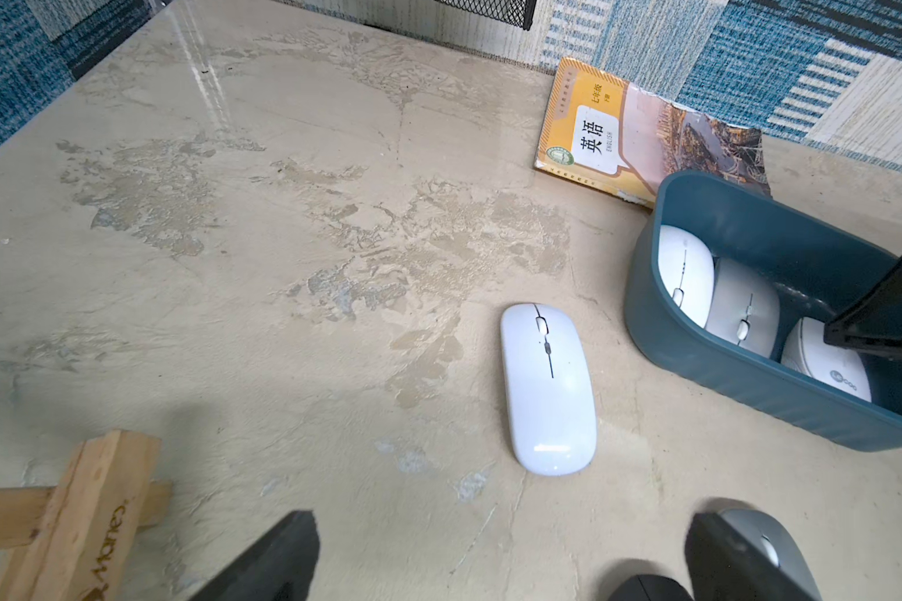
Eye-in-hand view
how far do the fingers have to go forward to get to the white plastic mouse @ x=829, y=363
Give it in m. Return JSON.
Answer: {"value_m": 0.171}
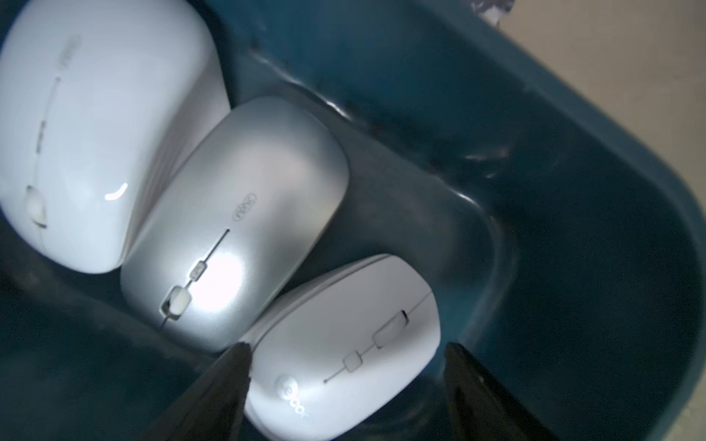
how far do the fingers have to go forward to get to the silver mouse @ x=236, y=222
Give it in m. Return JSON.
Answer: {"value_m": 0.018}
